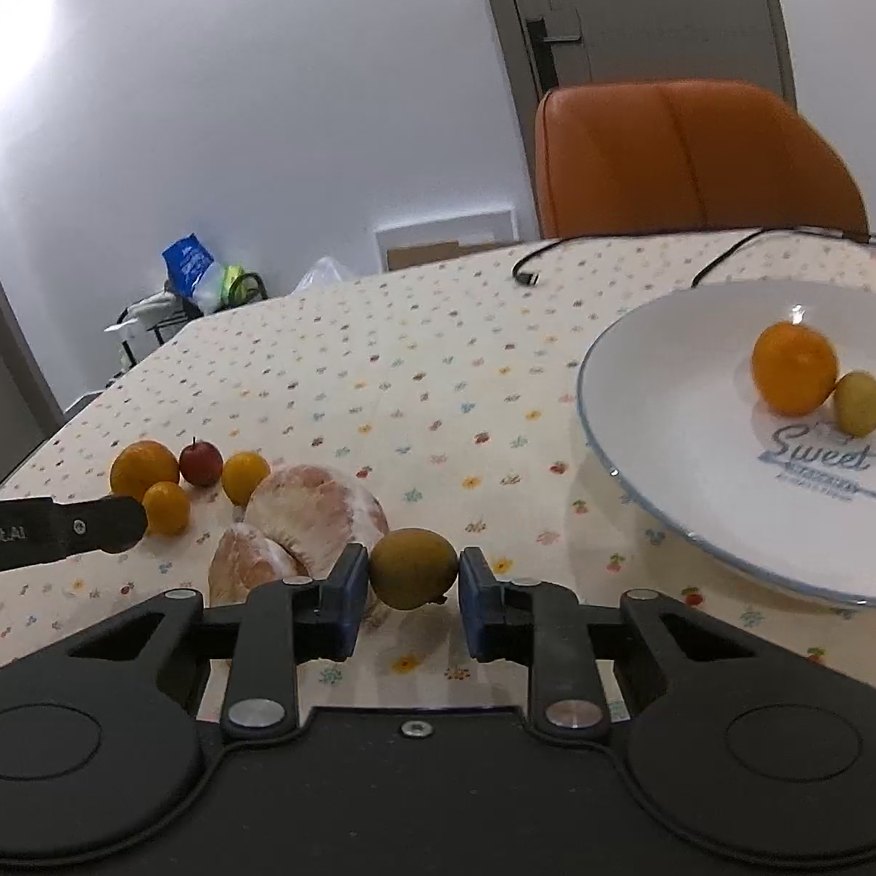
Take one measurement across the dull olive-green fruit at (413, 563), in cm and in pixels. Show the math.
Actual size ≈ 2.1 cm
Edges: (413, 529), (413, 608)
Size in pixels = 608 − 529 = 79 px
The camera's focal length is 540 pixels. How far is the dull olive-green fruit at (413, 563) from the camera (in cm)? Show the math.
Distance = focal length × actual size / size in pixels = 540 × 2.1 / 79 = 14.4 cm
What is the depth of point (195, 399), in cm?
37.7
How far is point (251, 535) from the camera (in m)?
0.202
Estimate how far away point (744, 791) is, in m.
0.038
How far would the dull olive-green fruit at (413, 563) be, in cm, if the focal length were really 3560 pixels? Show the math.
Distance = focal length × actual size / size in pixels = 3560 × 2.1 / 79 = 94.6 cm
